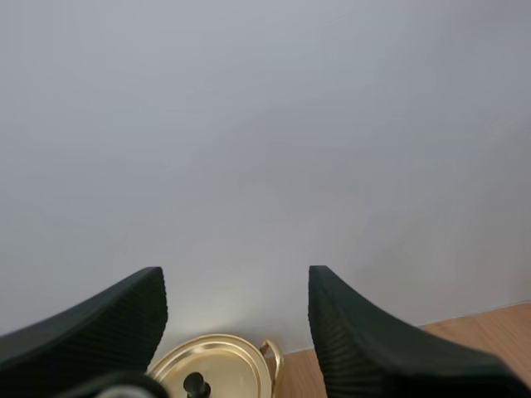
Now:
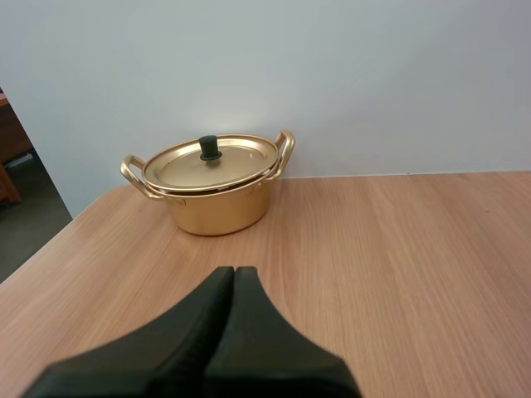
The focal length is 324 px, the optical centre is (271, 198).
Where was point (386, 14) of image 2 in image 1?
[349, 217]
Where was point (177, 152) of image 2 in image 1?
hidden
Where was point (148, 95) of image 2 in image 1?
hidden
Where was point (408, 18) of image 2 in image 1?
[371, 217]
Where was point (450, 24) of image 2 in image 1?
[410, 216]
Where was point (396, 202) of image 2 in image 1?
hidden
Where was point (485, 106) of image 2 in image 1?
[451, 268]
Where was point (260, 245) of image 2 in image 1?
out of view
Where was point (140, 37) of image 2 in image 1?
[97, 270]
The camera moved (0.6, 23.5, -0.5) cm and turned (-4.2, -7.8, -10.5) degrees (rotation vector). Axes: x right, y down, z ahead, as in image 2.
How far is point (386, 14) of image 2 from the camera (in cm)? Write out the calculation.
Match in image 1: (349, 217)
Lens distortion: small
Corrected for the turn = (349, 217) rotated by (4.2, 7.8, 10.5) degrees = (394, 212)
Disparity in y = 212 - 14 = 198 px
Pixels from centre = 212 - 198 = 14 px
Depth = (focal length * move down - pixels from centre * move ahead) / disparity = (324 * 23.5 - 14 * (-0.5)) / 198 = (7614 - (-7)) / 198 = 7621 / 198 = 38.5 cm
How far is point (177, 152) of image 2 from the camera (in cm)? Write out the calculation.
Match in image 1: hidden, so can't triangulate
Depth by eye ~ 43.4 cm
